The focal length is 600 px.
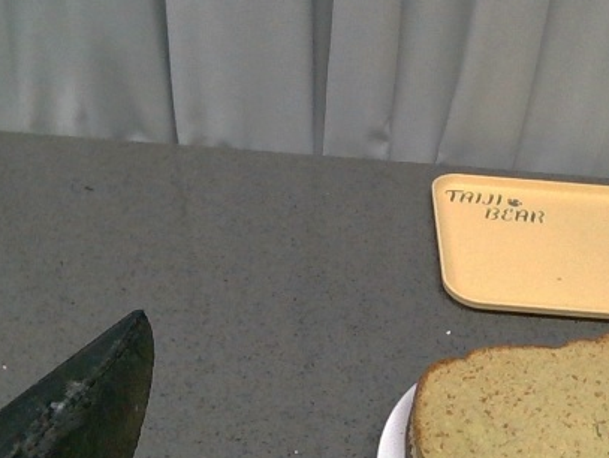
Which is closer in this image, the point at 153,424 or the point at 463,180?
the point at 153,424

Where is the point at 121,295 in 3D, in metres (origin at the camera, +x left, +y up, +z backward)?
(0.157, -0.057, -0.526)

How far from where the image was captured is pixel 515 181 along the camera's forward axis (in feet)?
2.250

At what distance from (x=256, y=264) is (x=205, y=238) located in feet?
0.220

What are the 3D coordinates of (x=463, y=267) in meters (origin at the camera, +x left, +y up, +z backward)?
(-0.152, -0.036, -0.563)

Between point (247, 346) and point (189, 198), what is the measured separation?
0.238 metres

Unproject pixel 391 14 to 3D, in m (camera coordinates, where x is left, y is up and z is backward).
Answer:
(-0.094, 0.233, -0.640)

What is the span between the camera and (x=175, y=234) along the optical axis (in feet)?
1.989

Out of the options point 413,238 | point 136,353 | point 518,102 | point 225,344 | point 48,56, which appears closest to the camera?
point 136,353

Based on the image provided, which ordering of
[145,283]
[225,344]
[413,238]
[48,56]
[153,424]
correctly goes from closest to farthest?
[153,424], [225,344], [145,283], [413,238], [48,56]

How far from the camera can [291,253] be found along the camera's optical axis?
22.83 inches

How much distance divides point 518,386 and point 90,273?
384mm

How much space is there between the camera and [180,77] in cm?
72.0

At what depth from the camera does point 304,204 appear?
658 millimetres

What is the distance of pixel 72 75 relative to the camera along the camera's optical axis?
2.451ft

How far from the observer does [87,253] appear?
576 mm

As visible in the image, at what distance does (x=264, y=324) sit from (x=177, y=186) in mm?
249

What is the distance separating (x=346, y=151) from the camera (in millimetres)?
744

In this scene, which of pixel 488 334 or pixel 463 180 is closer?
pixel 488 334

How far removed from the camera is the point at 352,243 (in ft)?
1.965

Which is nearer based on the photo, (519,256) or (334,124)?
(519,256)

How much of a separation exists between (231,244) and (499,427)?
1.093ft

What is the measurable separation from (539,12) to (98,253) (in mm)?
508
